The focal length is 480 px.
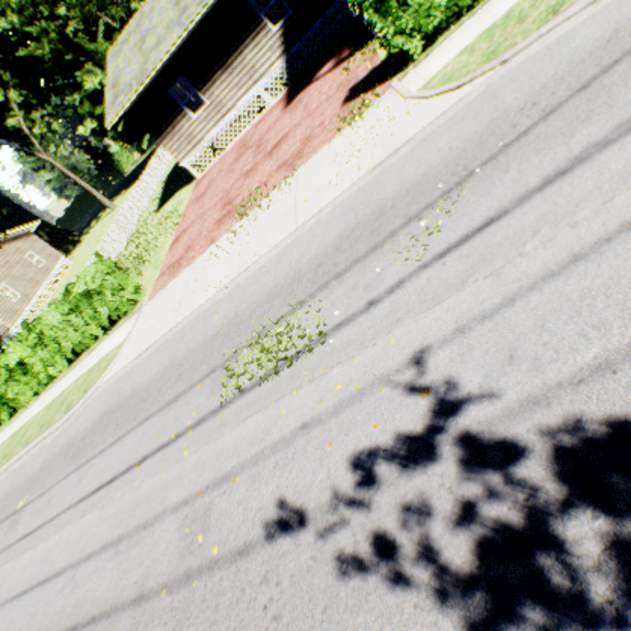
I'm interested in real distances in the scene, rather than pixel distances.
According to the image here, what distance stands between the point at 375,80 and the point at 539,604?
12733 mm

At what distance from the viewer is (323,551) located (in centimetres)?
487

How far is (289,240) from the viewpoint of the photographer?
10483 millimetres

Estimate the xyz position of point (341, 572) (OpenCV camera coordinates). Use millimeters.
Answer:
(236, 2442, 4586)

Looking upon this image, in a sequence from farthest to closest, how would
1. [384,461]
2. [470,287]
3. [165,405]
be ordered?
[165,405] → [470,287] → [384,461]

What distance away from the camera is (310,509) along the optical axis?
5.34 meters

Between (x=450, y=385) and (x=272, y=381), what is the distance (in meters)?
3.15

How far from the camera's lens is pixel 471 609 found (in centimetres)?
368

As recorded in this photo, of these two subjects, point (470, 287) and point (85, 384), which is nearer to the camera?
point (470, 287)

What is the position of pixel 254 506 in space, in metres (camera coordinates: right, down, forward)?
(-0.78, 2.40, 6.00)

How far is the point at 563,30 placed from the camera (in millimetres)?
7958

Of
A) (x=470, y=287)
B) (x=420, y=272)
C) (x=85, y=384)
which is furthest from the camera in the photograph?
(x=85, y=384)

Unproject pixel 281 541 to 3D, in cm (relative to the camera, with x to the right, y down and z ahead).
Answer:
(-39, 252, 534)

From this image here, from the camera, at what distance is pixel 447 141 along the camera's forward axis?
8.34m

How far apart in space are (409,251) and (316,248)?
2612 mm

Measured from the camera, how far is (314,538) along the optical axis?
16.6 ft

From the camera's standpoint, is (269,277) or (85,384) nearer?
(269,277)

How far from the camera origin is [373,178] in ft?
30.9

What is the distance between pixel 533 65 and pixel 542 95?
1055mm

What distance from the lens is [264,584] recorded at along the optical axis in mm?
5111

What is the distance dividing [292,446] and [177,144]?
64.8 ft

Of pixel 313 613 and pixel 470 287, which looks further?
pixel 470 287

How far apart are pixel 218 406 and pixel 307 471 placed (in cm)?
294
